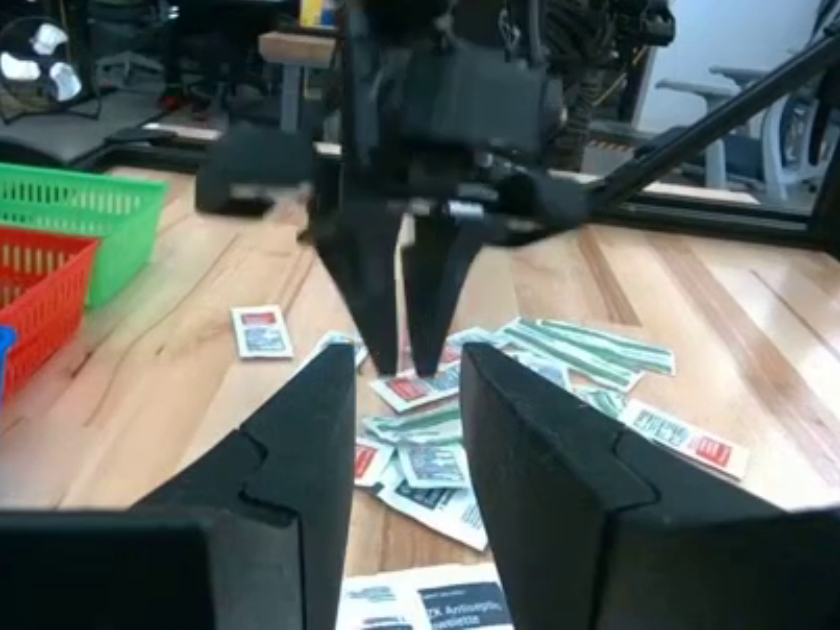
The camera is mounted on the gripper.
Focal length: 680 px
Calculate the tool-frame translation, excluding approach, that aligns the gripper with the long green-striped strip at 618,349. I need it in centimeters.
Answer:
16 cm to the right; 15 cm down
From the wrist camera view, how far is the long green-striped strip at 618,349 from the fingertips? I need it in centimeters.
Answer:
37 cm
